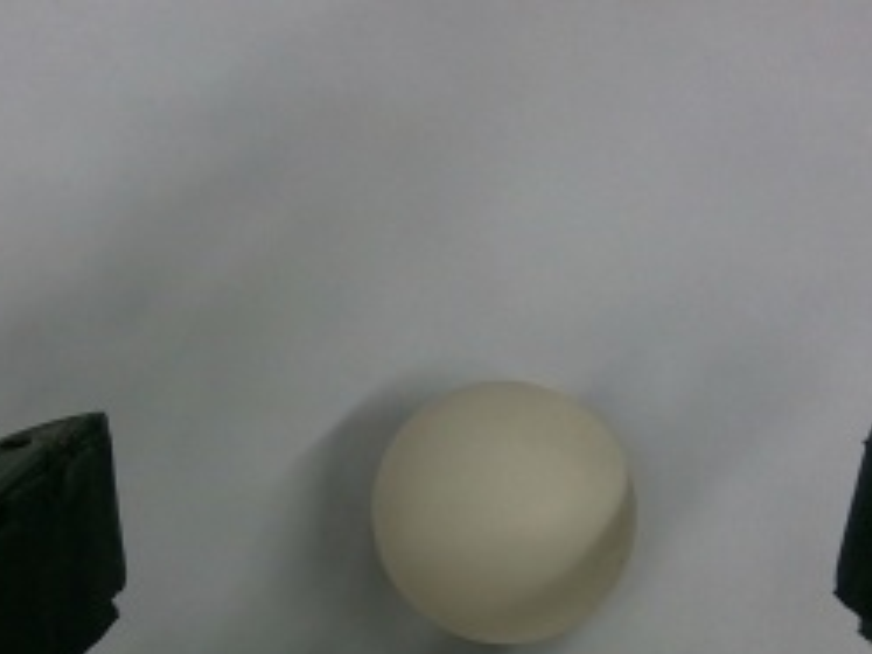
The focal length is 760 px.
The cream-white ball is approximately 38 mm in width.
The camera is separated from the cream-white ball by 102 mm.
